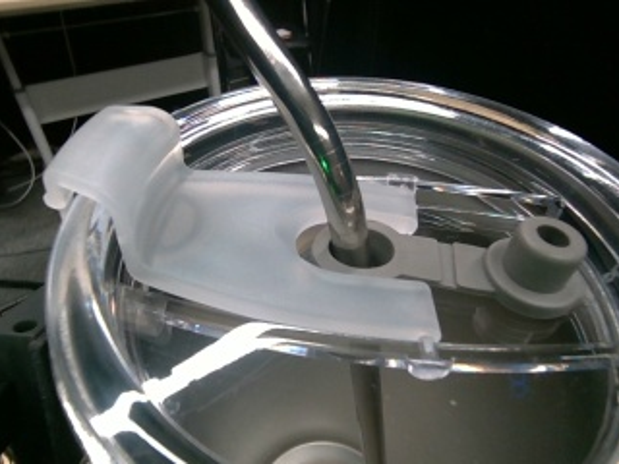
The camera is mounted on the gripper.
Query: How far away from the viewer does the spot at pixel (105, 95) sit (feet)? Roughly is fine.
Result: 6
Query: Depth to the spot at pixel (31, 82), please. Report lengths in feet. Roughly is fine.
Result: 6
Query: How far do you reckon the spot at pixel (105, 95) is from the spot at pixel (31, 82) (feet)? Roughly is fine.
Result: 1
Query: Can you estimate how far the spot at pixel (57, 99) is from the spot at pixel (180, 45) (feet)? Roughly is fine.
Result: 2
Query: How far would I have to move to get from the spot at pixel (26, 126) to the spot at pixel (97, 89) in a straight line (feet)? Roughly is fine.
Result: 1
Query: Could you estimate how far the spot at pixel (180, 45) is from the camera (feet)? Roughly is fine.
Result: 6
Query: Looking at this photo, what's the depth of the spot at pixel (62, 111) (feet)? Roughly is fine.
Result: 6
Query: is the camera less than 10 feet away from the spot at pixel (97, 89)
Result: yes
